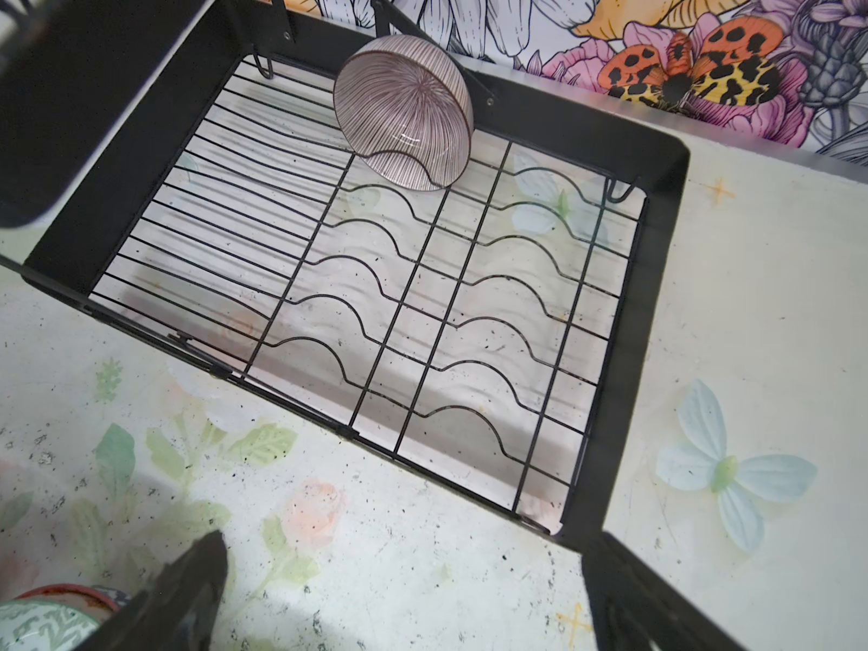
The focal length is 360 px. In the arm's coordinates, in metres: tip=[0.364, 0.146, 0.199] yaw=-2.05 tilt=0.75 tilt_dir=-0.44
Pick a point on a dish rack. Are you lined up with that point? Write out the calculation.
Dish rack: at (442, 321)
Spot straight below the gripper: (410, 490)
Error right in the image ≈ 0.027 m
Error up in the image ≈ 0.119 m
Image right, in the arm's axes = (cos(yaw), sin(yaw)) = (cos(-2.05), sin(-2.05)) = (-0.461, -0.887)
Image up, in the arm's axes = (-sin(yaw), cos(yaw)) = (0.887, -0.461)
Move = error right * image right + error up * image up = 0.027 * (-0.461, -0.887) + 0.119 * (0.887, -0.461) = (0.093, -0.079) m
Target = tip + move = (0.364, 0.146) + (0.093, -0.079) = (0.457, 0.067) m
Length of the move = sqrt(0.093^2 + (-0.079)^2) = 0.122 m
Lined up (within 0.02 m)? 0.122 >= 0.02, so no
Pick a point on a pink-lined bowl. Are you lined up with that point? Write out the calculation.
Pink-lined bowl: at (403, 107)
Spot straight below the gripper: (410, 490)
Error right in the image ≈ -0.002 m
Error up in the image ≈ 0.288 m
Image right, in the arm's axes = (cos(yaw), sin(yaw)) = (cos(-2.05), sin(-2.05)) = (-0.461, -0.887)
Image up, in the arm's axes = (-sin(yaw), cos(yaw)) = (0.887, -0.461)
Move = error right * image right + error up * image up = -0.002 * (-0.461, -0.887) + 0.288 * (0.887, -0.461) = (0.256, -0.131) m
Target = tip + move = (0.364, 0.146) + (0.256, -0.131) = (0.620, 0.015) m
Length of the move = sqrt(0.256^2 + (-0.131)^2) = 0.288 m
Lined up (within 0.02 m)? 0.288 >= 0.02, so no
